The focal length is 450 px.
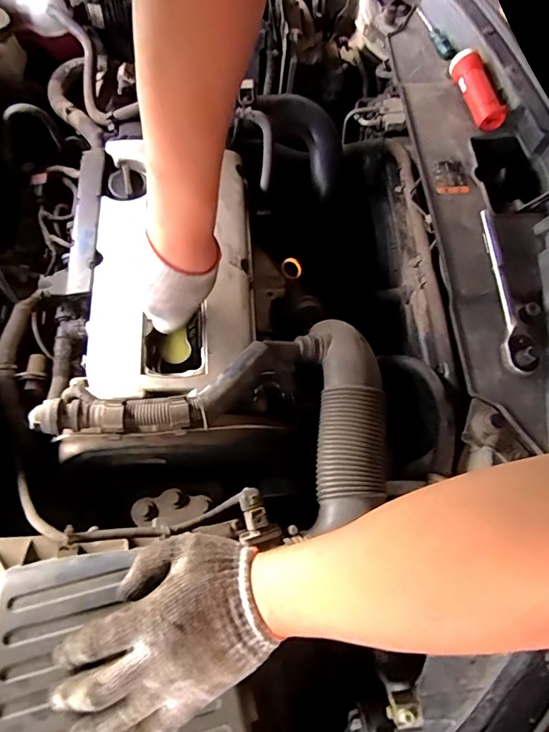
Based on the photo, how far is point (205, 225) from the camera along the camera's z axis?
1.429ft

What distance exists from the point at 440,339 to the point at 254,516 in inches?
15.32

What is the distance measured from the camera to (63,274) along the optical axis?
57.4cm

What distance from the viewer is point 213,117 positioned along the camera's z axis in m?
0.362

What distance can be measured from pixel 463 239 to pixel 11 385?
1.957 ft

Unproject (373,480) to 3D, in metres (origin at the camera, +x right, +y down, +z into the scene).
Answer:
(0.104, 0.120, 0.470)

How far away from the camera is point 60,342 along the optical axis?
0.559 m

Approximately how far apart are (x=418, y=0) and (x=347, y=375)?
73.4cm

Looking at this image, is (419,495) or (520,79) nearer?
(419,495)

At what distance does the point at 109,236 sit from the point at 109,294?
3.37 inches

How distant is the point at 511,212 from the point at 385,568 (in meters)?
0.571

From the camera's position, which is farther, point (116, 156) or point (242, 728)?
point (116, 156)

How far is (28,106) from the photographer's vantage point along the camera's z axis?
628 mm

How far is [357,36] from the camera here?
88.2cm

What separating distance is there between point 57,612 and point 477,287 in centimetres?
56.9

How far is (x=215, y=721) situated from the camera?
1.236 feet

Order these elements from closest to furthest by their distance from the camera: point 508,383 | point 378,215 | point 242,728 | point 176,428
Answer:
point 242,728 → point 176,428 → point 508,383 → point 378,215

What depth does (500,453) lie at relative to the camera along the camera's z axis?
0.493 meters

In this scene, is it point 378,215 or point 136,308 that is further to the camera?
point 378,215

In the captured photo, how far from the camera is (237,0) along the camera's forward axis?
30.0 cm

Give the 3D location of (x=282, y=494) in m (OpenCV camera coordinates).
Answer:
(0.012, 0.190, 0.663)

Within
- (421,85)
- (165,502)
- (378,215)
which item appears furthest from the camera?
(378,215)

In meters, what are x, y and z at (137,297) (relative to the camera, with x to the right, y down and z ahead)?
(-0.169, -0.085, 0.557)
